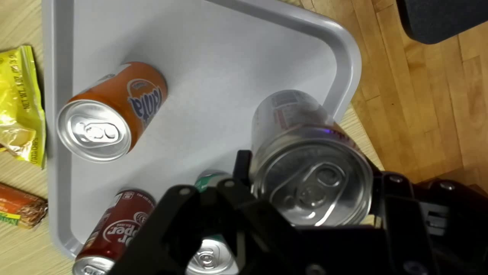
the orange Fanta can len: 4.4 in.
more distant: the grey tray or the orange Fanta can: The grey tray.
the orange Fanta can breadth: 2.2 in.
